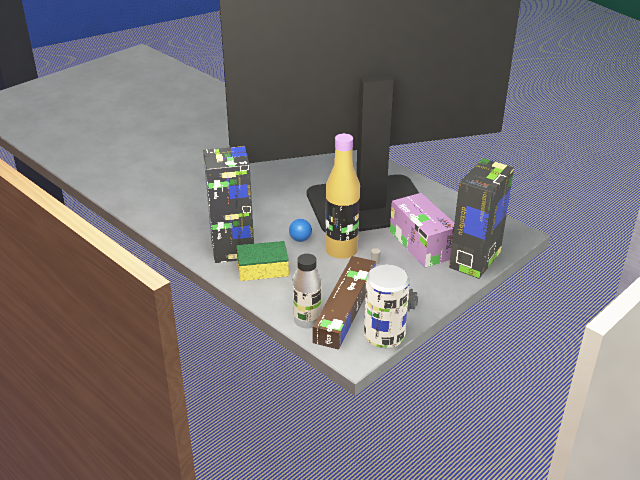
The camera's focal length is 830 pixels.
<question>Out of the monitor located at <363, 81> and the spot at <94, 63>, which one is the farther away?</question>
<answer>spot at <94, 63></answer>
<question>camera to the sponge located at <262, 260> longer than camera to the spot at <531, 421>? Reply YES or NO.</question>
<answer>NO</answer>
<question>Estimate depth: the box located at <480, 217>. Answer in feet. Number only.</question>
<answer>4.5</answer>
